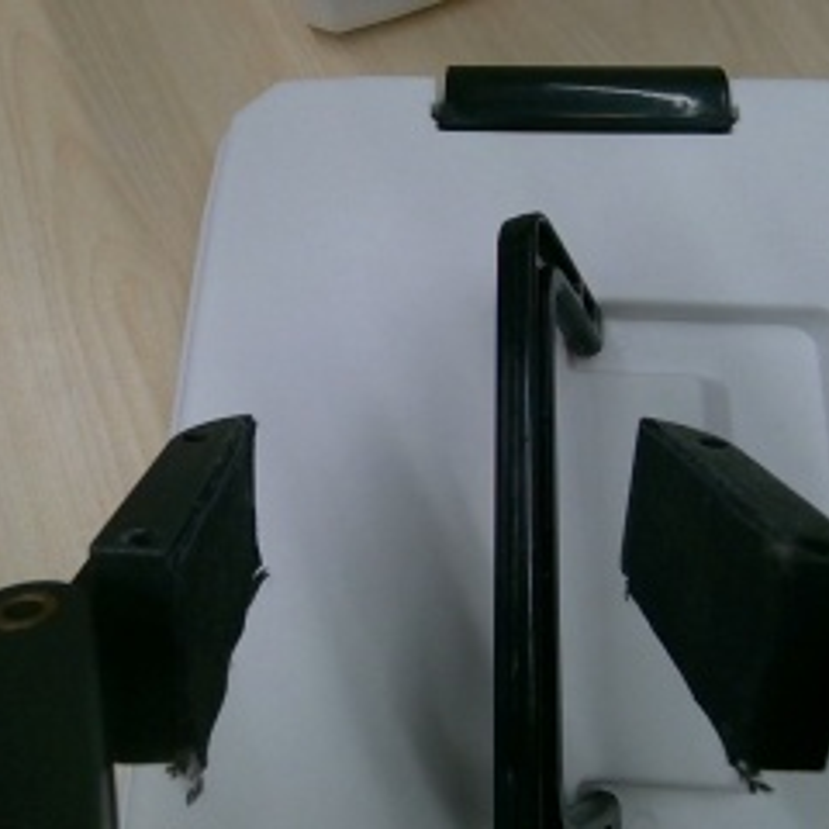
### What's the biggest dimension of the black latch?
~7.1 centimeters.

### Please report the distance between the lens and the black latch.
~18.6 centimeters.

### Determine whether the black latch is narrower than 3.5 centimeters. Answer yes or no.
Yes.

